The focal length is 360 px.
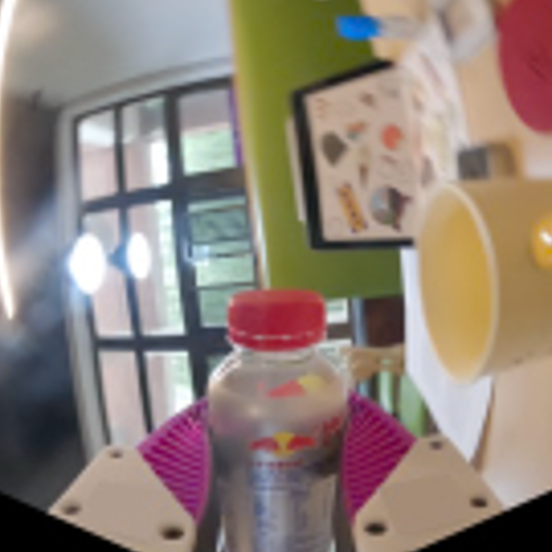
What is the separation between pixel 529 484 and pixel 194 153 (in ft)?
10.414

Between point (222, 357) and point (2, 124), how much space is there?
9.460 feet

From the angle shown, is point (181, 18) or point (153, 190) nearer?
point (181, 18)

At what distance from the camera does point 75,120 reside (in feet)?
9.732

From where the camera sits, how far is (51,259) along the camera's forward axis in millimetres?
2923

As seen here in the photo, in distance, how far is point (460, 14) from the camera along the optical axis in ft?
0.601

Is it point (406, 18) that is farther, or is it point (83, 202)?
point (83, 202)

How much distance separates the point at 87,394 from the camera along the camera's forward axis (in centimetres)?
299.8

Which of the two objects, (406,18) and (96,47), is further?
(96,47)

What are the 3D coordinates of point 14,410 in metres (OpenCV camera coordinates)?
(-2.119, 1.148, 2.146)

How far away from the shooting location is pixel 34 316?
262.9cm

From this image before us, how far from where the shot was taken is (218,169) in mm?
2951

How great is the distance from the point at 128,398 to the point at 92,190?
207.0 cm

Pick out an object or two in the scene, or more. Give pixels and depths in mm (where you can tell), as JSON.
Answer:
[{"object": "clear water bottle", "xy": [280, 419]}, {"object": "yellow mug", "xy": [517, 276], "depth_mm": 100}]

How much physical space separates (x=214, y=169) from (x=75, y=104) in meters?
1.614

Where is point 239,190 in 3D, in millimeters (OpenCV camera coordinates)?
(-313, -724, 2955)

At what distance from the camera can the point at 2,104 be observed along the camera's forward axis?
6.806 ft

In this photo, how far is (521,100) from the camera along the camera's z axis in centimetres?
15.1
